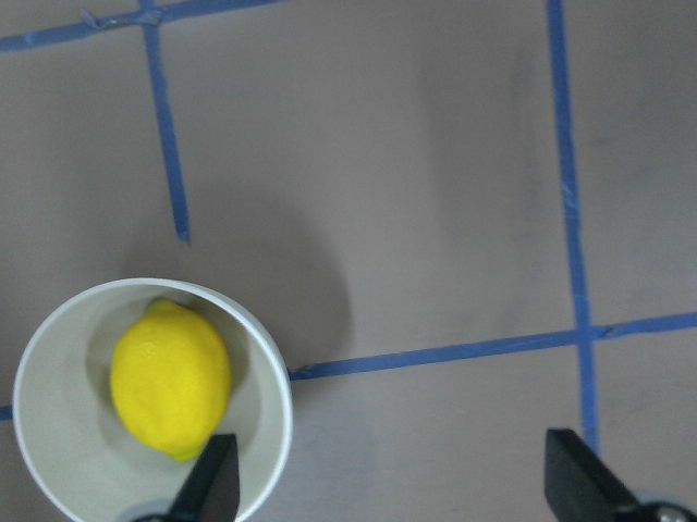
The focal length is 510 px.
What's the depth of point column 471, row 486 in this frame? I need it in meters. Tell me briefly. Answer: Point column 471, row 486 has a depth from the camera of 0.338 m.
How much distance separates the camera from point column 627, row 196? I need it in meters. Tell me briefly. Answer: Seen from the camera, point column 627, row 196 lies at a depth of 0.309 m.
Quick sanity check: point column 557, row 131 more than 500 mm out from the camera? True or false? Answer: False
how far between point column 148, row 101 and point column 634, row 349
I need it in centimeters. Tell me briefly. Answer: A string stretched from point column 148, row 101 to point column 634, row 349 would measure 34.3 cm.
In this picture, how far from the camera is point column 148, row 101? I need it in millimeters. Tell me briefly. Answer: Seen from the camera, point column 148, row 101 lies at a depth of 316 mm.
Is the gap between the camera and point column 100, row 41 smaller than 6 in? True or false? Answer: False
